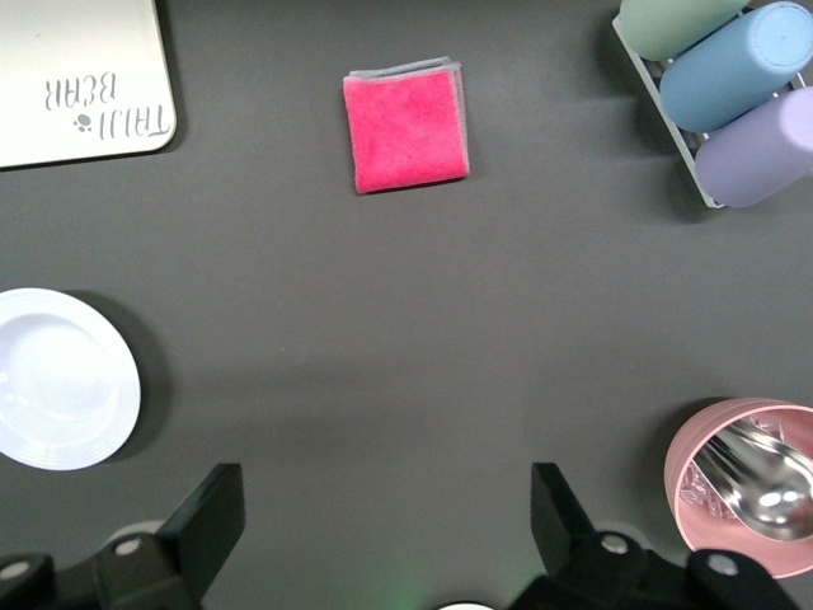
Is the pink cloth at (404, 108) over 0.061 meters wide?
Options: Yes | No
Yes
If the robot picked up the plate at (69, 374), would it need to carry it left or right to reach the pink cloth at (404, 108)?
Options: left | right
right
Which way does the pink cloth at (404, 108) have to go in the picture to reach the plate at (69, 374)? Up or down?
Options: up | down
down
